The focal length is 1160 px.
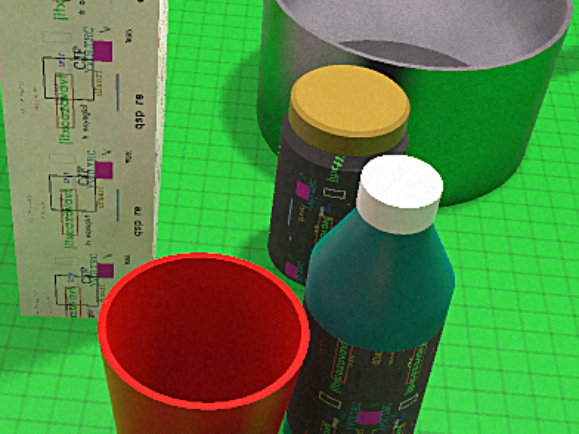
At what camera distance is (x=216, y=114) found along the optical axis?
701mm

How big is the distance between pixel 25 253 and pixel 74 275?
0.03 metres

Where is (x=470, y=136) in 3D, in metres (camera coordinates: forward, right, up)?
(0.624, 0.096, 0.043)

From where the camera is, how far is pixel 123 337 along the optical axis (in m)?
0.46

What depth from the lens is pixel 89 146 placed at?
495mm

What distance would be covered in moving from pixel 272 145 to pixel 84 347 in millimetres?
185

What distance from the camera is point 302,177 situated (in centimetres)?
55.0

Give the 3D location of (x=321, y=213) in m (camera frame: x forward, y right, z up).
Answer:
(0.557, 0.015, 0.002)

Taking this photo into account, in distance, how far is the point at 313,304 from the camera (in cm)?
45.5

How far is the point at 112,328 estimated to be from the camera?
44.3cm

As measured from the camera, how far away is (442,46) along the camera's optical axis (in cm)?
76.3

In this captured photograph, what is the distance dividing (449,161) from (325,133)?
125 mm

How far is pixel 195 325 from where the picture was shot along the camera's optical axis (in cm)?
48.0
